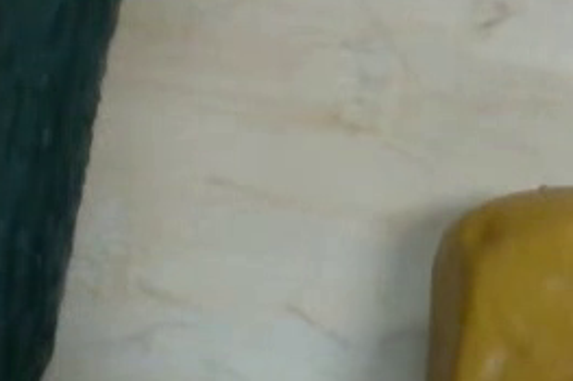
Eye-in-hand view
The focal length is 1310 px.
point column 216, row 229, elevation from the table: 0.0 centimetres
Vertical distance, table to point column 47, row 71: 3.5 centimetres
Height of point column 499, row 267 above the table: 4.3 centimetres
